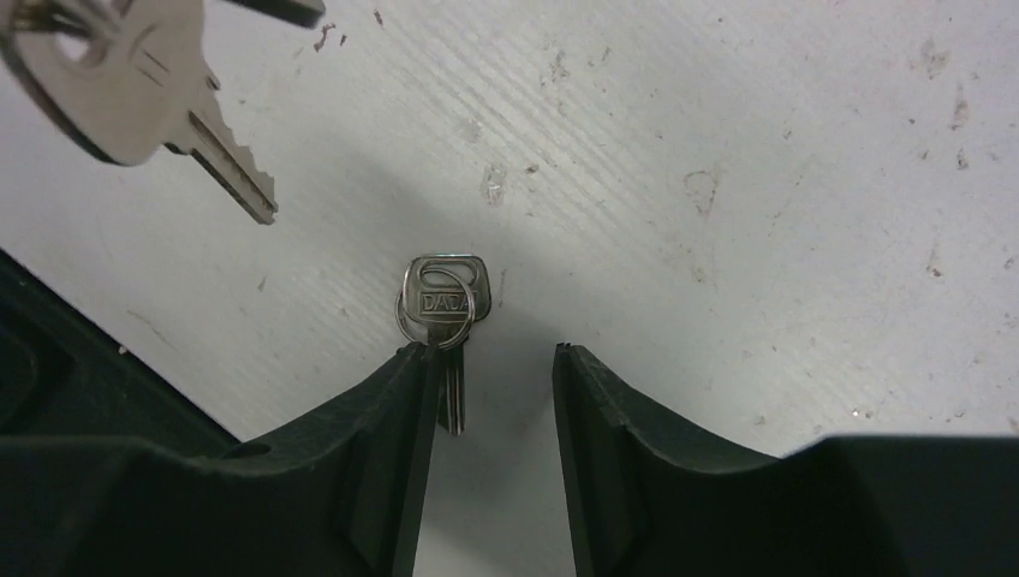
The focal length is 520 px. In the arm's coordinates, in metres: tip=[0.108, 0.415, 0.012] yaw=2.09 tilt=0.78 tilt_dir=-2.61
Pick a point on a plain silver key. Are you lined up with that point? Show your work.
Plain silver key: at (445, 302)
Spot straight below the gripper: (495, 348)
Offset right in the picture ≈ -0.014 m
Offset up in the picture ≈ 0.014 m
Picture right, in the arm's axes = (cos(yaw), sin(yaw)) = (cos(2.09), sin(2.09)) = (-0.496, 0.868)
Picture up, in the arm's axes = (-sin(yaw), cos(yaw)) = (-0.868, -0.496)
Move = offset right * picture right + offset up * picture up = -0.014 * (-0.496, 0.868) + 0.014 * (-0.868, -0.496) = (-0.005, -0.019) m
New position = tip + move = (0.108, 0.415) + (-0.005, -0.019) = (0.103, 0.396) m
Distance to move = sqrt((-0.005)^2 + (-0.019)^2) = 0.01965 m
Lined up (within 0.02 m)? 0.01965 < 0.02, so yes
